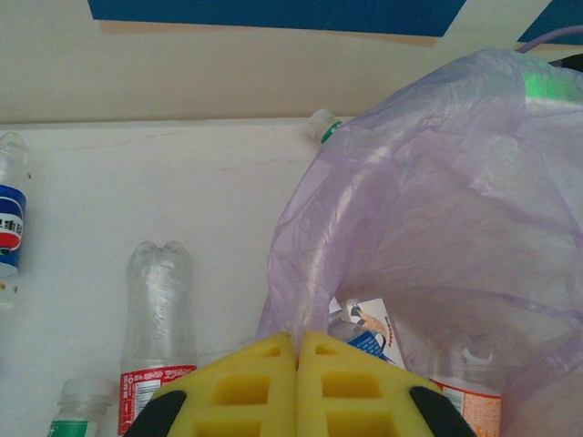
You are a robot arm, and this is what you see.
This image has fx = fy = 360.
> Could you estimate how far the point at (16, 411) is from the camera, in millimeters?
about 307mm
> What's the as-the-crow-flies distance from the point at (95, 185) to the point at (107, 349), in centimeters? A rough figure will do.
about 19cm
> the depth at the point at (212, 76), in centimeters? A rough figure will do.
about 45cm
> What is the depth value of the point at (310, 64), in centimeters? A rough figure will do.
about 46cm
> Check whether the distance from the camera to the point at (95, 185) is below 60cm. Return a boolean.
true
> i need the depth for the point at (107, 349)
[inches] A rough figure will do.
about 13in
